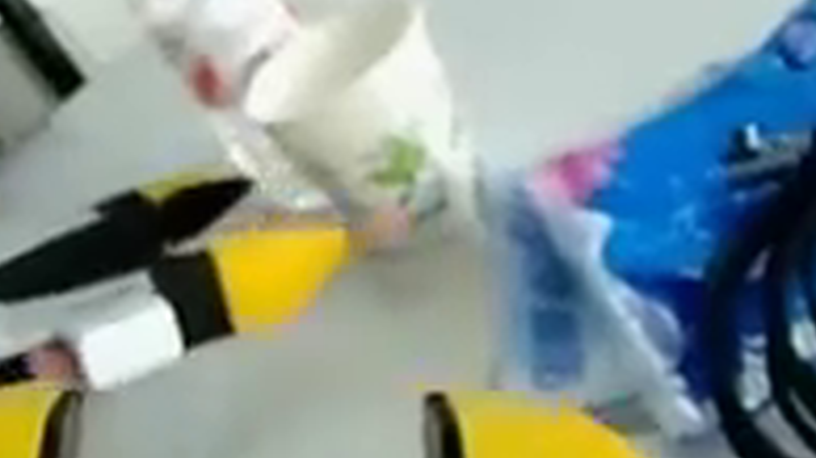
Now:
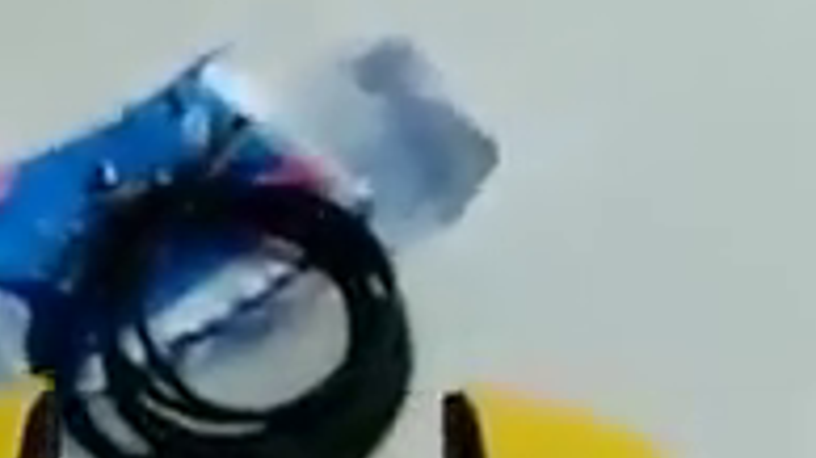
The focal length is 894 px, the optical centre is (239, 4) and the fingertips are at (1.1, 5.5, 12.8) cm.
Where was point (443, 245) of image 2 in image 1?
out of view
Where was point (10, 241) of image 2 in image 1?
[647, 228]
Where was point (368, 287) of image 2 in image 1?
out of view
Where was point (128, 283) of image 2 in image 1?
[794, 267]
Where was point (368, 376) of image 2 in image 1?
out of view
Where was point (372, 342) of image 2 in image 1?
out of view
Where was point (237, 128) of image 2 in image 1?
out of view
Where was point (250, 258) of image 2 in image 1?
out of view
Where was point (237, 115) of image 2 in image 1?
out of view
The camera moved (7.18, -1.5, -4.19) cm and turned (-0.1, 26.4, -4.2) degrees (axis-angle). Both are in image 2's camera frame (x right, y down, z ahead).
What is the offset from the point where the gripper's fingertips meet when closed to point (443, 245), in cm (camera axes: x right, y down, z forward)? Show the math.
In image 1: out of view, so can't triangulate
Depth by eye ≈ 28.1 cm
Right of the camera ≈ 6.7 cm
Down from the camera ≈ 7.9 cm
Offset = (right, down, depth) - fingertips = (6.7, 7.9, 28.1) - (1.1, 5.5, 12.8) = (5.6, 2.4, 15.3) cm
Between the fingers? no
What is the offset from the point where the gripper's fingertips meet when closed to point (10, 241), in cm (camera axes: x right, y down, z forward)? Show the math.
In image 1: (647, 228)
Lens distortion: too large to triangulate
Depth by eye ≈ 28.8 cm
Right of the camera ≈ -7.7 cm
Down from the camera ≈ 8.0 cm
Offset = (right, down, depth) - fingertips = (-7.7, 8.0, 28.8) - (1.1, 5.5, 12.8) = (-8.8, 2.5, 16.0) cm
Between the fingers? no
